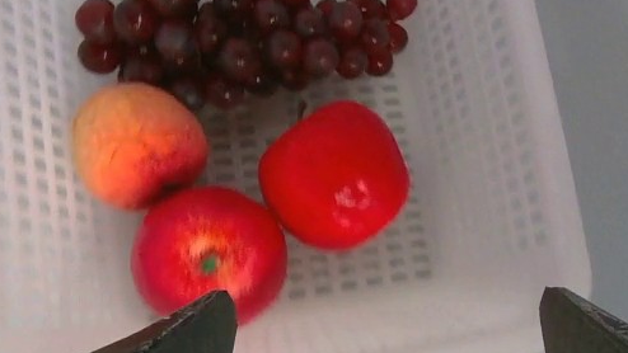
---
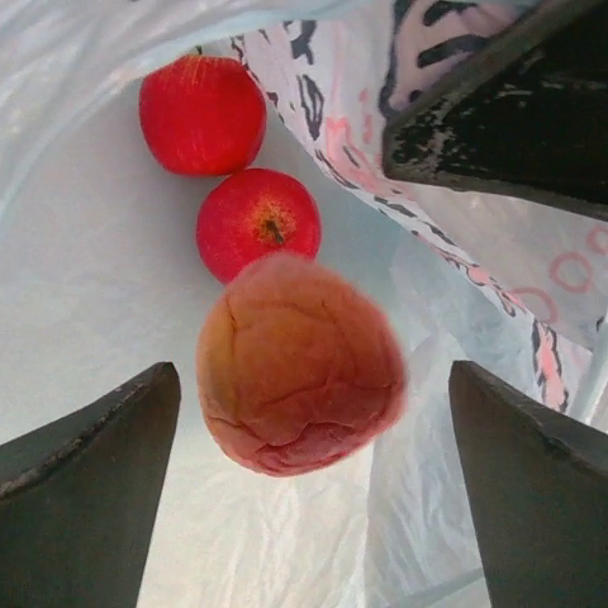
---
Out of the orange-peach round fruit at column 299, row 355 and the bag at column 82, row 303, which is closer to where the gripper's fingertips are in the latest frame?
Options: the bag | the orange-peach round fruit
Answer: the orange-peach round fruit
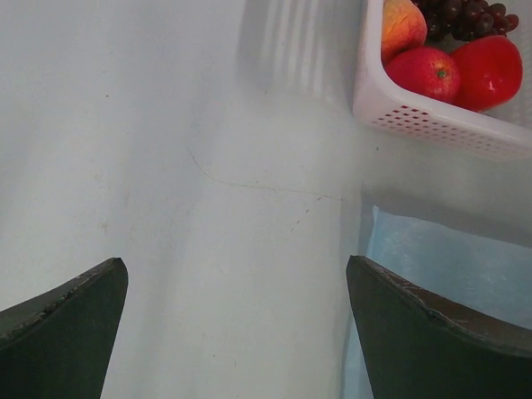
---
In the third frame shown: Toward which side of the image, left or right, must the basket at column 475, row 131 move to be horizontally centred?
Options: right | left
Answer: left
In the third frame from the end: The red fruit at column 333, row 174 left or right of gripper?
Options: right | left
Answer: left
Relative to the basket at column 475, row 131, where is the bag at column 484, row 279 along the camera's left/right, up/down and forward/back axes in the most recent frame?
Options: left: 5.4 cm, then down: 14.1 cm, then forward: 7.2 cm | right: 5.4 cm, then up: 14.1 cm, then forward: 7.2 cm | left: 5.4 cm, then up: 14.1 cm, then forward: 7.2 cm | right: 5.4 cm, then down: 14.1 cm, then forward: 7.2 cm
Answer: right: 5.4 cm, then down: 14.1 cm, then forward: 7.2 cm
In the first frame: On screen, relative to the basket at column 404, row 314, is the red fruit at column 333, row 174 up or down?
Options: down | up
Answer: up
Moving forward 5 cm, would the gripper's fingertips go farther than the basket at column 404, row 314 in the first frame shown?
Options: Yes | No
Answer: No
